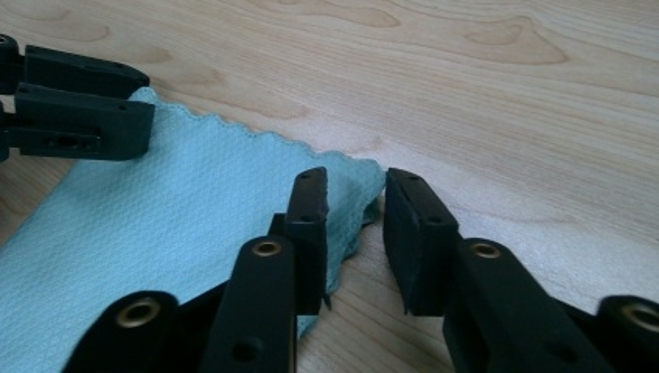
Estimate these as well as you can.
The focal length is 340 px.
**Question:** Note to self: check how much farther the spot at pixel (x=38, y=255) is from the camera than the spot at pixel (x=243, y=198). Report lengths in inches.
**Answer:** 0.8

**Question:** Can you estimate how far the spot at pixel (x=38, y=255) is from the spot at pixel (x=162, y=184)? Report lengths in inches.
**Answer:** 2.4

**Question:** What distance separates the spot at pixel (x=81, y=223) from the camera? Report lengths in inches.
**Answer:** 4.9

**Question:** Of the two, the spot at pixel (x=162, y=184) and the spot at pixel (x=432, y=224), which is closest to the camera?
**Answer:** spot at pixel (x=432, y=224)

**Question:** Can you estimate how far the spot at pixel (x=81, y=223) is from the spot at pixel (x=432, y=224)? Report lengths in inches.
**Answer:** 4.9

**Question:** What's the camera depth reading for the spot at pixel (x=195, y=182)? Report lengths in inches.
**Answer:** 4.6

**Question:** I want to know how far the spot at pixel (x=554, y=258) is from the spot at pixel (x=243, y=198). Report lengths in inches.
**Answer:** 3.8

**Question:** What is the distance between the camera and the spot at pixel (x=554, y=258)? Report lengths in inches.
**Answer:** 3.9

